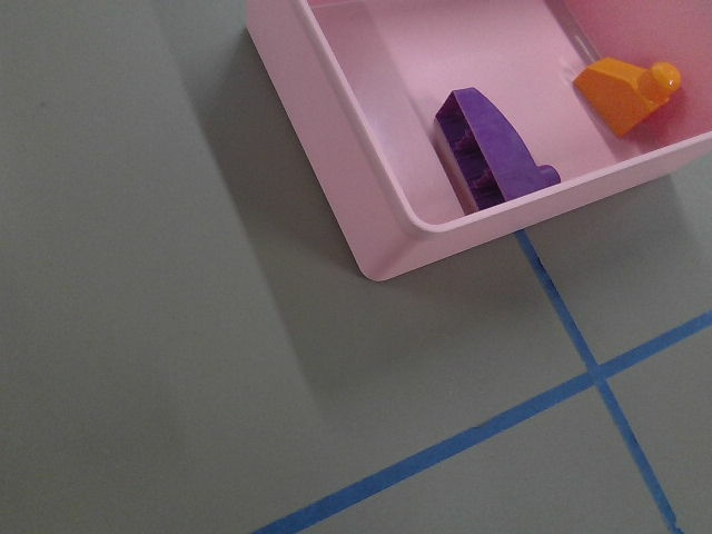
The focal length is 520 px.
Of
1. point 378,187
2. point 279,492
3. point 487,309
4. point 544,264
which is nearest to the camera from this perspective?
point 378,187

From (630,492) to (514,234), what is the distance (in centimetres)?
18.4

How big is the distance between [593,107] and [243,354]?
355 millimetres

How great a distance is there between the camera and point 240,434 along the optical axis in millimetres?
282

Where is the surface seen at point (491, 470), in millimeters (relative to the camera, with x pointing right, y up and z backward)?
(81, -120, -310)

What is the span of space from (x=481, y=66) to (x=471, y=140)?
0.318 ft

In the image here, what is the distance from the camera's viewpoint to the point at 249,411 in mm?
288

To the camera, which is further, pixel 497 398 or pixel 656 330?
pixel 656 330

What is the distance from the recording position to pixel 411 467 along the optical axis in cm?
29.9

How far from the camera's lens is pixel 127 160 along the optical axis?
32.1cm

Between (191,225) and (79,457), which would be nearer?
(79,457)

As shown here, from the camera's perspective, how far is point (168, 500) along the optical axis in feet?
0.862

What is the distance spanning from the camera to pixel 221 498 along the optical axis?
26.9 centimetres

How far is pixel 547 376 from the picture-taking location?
0.342 m

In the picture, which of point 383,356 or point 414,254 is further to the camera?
point 383,356

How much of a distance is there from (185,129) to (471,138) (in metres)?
0.194

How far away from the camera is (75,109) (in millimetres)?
325

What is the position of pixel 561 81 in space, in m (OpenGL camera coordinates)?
(0.175, 0.161, -0.441)

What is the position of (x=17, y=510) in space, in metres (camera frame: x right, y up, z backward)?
(-0.162, -0.115, -0.245)

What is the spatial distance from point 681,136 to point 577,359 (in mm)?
222

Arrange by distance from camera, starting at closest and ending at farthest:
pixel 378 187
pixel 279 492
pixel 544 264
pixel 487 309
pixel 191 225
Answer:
pixel 378 187 → pixel 279 492 → pixel 191 225 → pixel 487 309 → pixel 544 264

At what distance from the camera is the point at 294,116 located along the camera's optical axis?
34.1 centimetres

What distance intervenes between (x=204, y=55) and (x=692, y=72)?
37.5 centimetres
